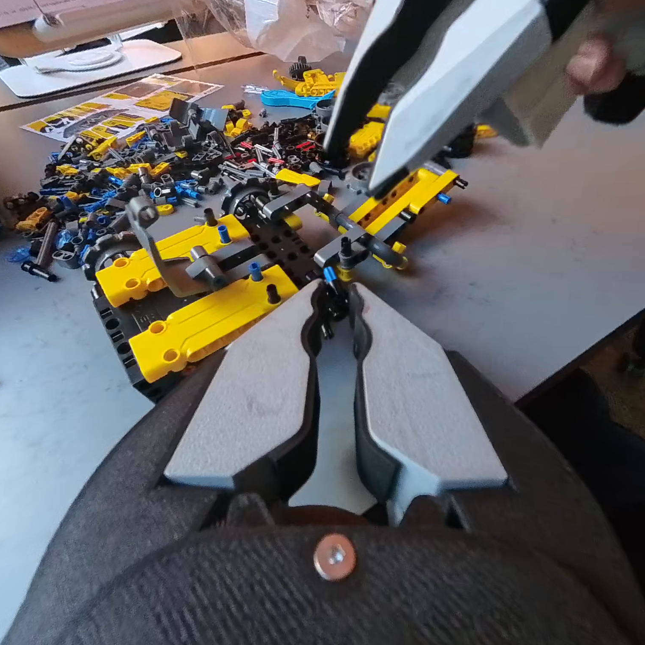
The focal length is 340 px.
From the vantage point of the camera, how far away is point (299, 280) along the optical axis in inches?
6.83

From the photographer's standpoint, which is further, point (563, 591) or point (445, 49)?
point (445, 49)

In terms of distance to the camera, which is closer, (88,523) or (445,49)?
(88,523)

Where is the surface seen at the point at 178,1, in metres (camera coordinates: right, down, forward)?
(-0.183, -0.415, 0.445)

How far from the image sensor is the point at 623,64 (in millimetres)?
137

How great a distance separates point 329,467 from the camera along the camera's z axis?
14.2 cm

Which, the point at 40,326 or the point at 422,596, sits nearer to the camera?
the point at 422,596

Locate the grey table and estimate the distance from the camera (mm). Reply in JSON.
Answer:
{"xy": [550, 218], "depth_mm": 228}

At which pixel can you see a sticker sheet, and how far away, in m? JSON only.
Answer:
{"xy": [120, 107], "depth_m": 0.410}

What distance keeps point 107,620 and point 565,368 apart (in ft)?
0.615

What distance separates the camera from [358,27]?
1.519 feet

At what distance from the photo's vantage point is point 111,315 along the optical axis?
0.166 metres

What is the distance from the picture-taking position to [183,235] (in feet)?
0.599

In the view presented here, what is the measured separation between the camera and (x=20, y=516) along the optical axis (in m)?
0.141

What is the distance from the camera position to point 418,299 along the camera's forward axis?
194 mm

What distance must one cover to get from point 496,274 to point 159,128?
34.7 cm

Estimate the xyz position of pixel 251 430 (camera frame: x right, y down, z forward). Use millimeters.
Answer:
(-15, 23, 74)

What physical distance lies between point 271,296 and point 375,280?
0.077 m

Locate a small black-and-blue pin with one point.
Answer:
(330, 278)

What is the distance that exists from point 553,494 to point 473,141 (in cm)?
32.7
